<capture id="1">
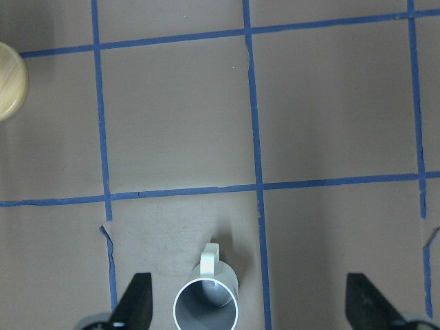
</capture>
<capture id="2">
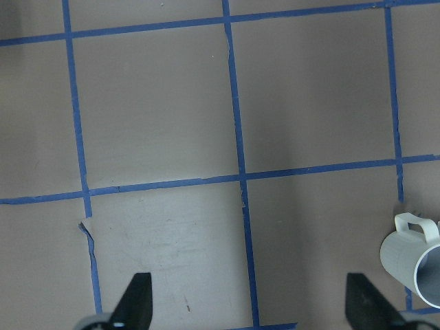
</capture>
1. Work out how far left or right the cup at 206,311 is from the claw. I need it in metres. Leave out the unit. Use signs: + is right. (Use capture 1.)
-0.037
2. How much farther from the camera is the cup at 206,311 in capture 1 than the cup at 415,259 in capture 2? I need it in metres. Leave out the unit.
0.065
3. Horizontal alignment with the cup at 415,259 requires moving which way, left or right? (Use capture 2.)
right
